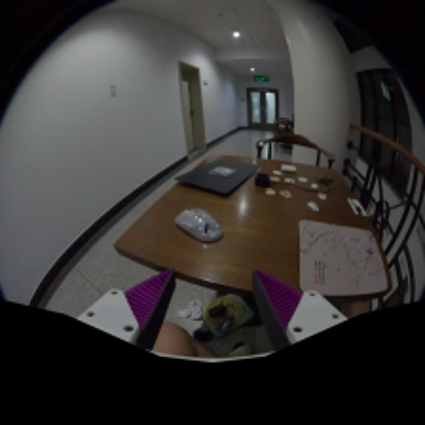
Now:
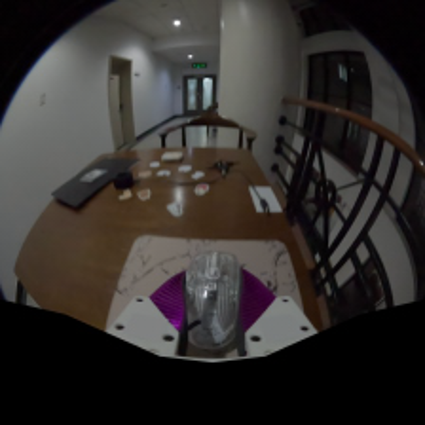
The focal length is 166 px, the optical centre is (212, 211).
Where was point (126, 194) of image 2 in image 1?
[270, 191]
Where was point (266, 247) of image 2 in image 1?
[365, 233]
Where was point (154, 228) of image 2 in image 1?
[307, 216]
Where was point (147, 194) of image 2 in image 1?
[287, 194]
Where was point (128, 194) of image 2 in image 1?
[271, 191]
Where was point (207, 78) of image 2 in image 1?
[270, 93]
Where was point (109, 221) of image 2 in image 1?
[268, 208]
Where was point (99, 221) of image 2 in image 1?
[258, 207]
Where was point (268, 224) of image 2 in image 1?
[362, 222]
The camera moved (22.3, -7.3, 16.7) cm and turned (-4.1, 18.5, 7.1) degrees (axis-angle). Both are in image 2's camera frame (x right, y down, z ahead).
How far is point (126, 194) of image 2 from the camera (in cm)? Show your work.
Same point in image 1: (270, 191)
Lens distortion: too large to triangulate
Depth by eye ≈ 38.3 cm
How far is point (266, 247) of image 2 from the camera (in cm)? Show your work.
Same point in image 1: (365, 233)
Lens distortion: too large to triangulate
Depth by eye ≈ 26.6 cm
